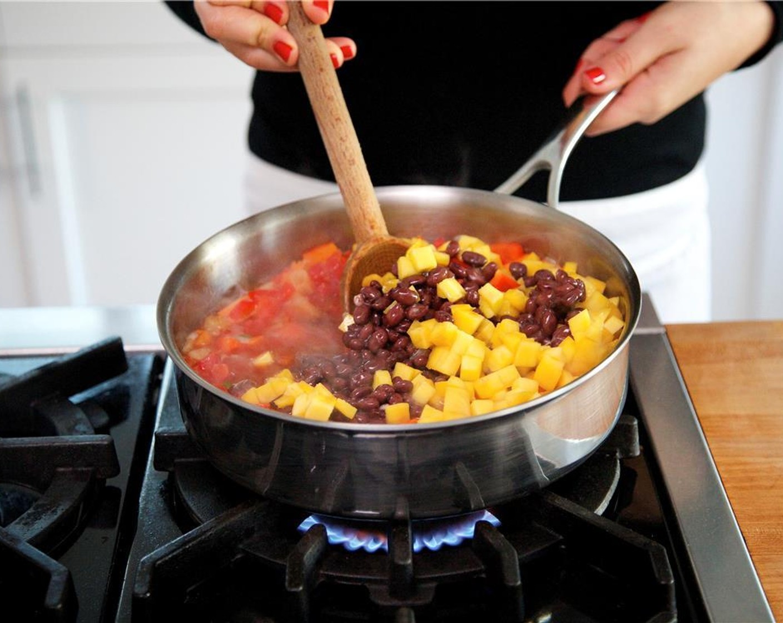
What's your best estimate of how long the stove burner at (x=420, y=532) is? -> 10.9cm
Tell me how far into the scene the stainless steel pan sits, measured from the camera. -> 71.7cm
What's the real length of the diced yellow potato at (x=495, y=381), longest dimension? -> 2.7cm
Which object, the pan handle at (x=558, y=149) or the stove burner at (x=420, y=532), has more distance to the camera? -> the pan handle
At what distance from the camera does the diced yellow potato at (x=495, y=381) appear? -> 82.1cm
